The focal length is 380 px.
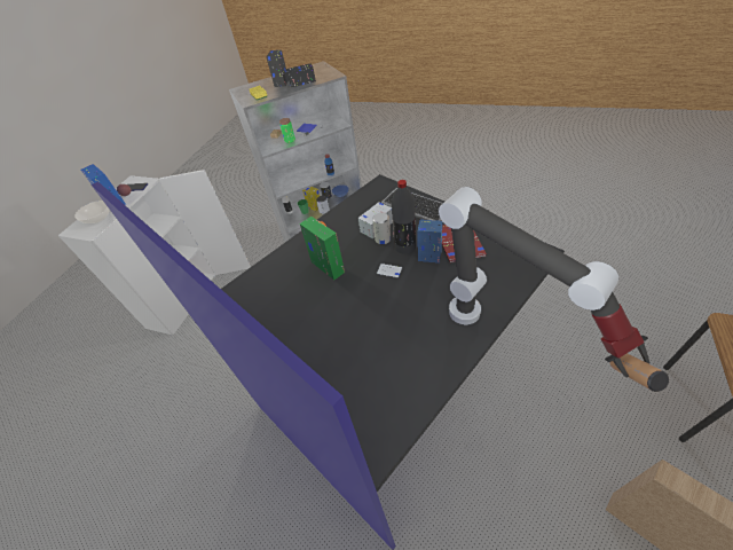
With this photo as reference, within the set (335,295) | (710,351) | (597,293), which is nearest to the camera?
(597,293)

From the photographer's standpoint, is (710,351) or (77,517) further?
(710,351)

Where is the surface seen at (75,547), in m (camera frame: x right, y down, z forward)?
(-1.341, 1.252, 1.747)

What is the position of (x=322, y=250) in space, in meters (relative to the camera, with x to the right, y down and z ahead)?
(-0.161, -0.090, 1.389)

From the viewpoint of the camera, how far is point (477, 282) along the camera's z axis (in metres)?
1.16

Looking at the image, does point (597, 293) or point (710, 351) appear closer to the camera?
point (597, 293)

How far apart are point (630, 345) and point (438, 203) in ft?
3.22

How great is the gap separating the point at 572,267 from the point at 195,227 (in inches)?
91.30

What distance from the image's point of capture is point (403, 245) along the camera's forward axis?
4.924 feet

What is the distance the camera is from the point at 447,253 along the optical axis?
149.4 centimetres

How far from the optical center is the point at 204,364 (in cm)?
233.6

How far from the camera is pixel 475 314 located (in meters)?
1.26

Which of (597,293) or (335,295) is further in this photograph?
(335,295)

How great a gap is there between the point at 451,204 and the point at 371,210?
0.68 metres

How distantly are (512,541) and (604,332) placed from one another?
1.18m

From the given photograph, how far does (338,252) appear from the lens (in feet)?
4.63

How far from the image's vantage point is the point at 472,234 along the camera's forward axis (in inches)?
41.43

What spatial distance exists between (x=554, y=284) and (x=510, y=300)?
1342 mm

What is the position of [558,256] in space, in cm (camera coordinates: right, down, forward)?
(45.9, -4.5, 90.8)

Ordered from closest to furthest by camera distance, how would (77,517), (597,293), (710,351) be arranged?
(597,293) < (77,517) < (710,351)

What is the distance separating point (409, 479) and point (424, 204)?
4.202 feet

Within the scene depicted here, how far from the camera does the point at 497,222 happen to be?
3.145ft

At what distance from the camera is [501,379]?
2.06 m
